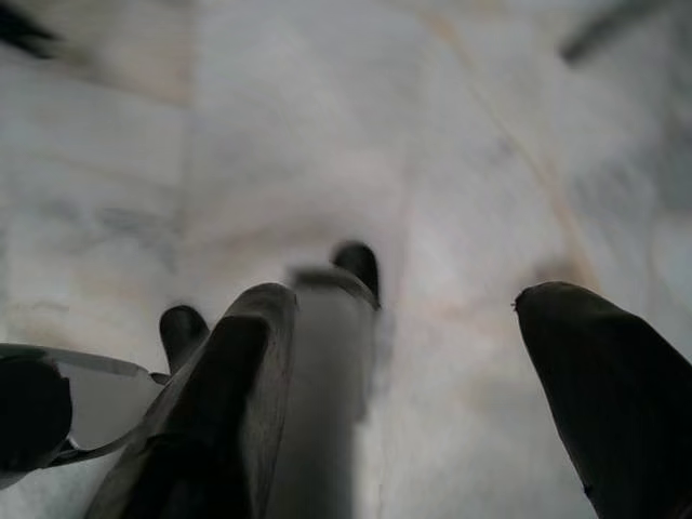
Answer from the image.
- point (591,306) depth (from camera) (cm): 8.0
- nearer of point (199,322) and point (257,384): point (257,384)
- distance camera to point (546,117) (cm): 60.2
